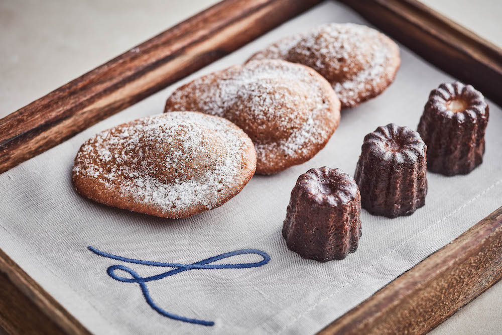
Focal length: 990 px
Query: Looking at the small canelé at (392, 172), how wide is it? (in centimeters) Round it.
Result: I'd say 3 cm.
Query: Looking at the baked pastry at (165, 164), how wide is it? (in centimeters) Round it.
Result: I'd say 4 cm.
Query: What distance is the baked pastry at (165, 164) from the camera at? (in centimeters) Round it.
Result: It's about 41 cm away.
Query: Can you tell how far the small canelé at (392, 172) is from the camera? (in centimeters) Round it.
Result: Roughly 41 cm from the viewpoint.
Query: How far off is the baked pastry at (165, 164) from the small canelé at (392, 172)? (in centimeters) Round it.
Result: About 9 cm, straight-line.
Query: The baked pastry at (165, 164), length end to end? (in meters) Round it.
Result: Probably 0.08 m.
